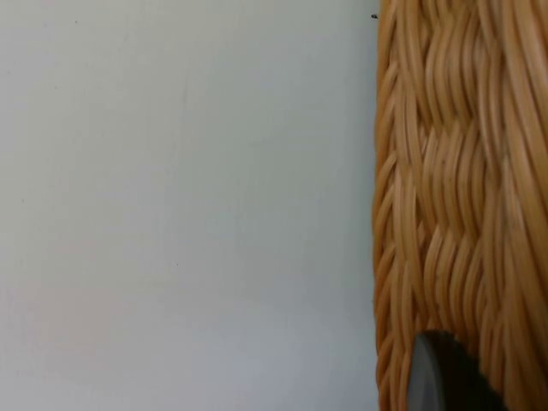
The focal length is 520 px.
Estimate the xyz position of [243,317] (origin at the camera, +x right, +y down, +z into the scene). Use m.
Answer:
(-0.017, 0.051, 0.263)

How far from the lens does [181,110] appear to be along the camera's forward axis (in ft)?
0.796

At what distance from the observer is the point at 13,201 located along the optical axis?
20.7 cm

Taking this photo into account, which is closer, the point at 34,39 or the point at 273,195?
the point at 34,39

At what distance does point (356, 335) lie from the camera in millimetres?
302

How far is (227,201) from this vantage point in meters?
0.256

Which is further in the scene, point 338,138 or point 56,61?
point 338,138

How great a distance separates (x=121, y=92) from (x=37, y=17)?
0.042 m

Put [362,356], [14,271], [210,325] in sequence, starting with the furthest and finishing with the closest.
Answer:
[362,356], [210,325], [14,271]

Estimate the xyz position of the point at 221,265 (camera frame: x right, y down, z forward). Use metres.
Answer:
(-0.027, 0.024, 0.255)

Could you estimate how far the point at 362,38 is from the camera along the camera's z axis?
0.299 m

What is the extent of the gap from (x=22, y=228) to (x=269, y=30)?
14.9 centimetres

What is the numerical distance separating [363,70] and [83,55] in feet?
0.503

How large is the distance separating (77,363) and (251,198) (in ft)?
0.355

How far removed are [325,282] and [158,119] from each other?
0.125 meters

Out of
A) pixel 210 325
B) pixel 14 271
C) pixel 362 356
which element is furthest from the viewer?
pixel 362 356

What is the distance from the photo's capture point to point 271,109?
268 millimetres

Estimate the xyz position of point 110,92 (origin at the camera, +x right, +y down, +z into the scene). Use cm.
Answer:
(-7.1, -5.2, 22.5)

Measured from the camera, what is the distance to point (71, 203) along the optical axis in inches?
8.59

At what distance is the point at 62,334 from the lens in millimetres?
218

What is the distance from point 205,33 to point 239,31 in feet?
0.061

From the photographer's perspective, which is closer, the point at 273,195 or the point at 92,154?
the point at 92,154

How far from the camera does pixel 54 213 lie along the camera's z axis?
0.215m
